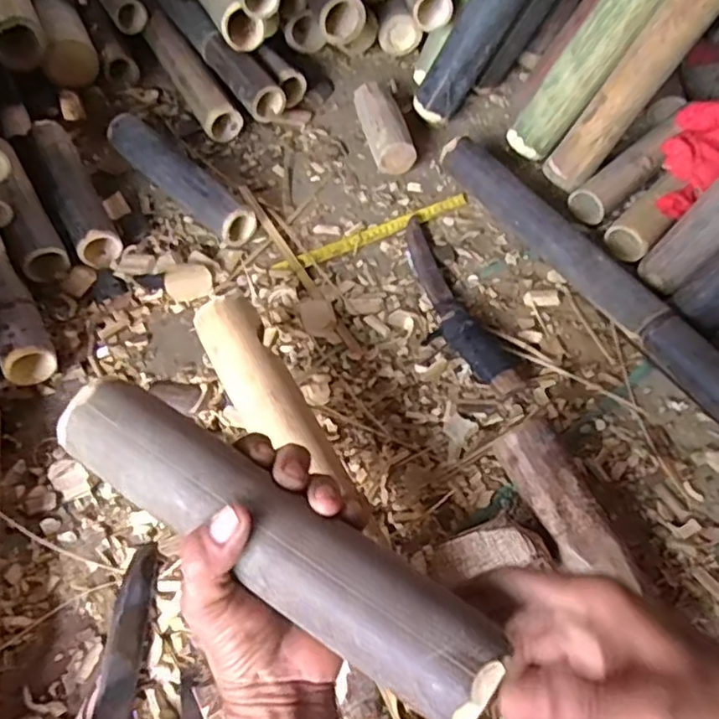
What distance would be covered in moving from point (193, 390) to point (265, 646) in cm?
43.8

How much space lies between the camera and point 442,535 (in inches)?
25.59

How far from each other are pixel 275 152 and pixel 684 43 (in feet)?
1.795

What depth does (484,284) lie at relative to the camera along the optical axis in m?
0.814

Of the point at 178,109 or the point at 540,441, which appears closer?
the point at 540,441

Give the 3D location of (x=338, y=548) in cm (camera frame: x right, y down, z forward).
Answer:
(-1.0, 9.4, 31.7)

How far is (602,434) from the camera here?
707mm

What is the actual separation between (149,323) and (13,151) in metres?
0.345

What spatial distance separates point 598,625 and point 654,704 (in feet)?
0.135

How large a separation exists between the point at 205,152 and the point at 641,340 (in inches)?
25.66

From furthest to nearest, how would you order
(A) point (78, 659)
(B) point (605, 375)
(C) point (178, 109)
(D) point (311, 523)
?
1. (C) point (178, 109)
2. (B) point (605, 375)
3. (A) point (78, 659)
4. (D) point (311, 523)

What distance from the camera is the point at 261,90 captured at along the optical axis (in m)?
0.909

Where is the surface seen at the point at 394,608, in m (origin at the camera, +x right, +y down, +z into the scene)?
(0.017, 0.119, 0.302)

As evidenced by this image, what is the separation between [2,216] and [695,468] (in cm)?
84.7

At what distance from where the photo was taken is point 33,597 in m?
0.607

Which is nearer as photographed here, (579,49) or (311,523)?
(311,523)

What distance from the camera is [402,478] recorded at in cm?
67.4

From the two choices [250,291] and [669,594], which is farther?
[250,291]

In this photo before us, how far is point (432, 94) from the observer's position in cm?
92.4

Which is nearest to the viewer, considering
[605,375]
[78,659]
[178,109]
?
[78,659]

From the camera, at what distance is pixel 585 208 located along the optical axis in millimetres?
856

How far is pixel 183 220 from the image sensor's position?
2.829ft

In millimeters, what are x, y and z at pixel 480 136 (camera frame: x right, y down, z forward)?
(186, -344, 977)
